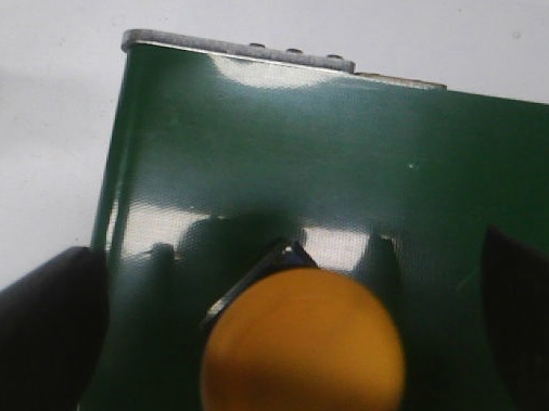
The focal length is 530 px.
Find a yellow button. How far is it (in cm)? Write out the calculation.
Pixel: (305, 360)
Opposite edges: (204, 354), (403, 354)
Span in pixels = 403 − 204 = 199 px
Physical span ≈ 3.9 cm
Distance from the camera = focal length × physical span ÷ span in pixels = 530 × 3.9 ÷ 199 = 10.4 cm
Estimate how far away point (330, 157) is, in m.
0.180
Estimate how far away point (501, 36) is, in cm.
26.5
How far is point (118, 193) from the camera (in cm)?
17.6
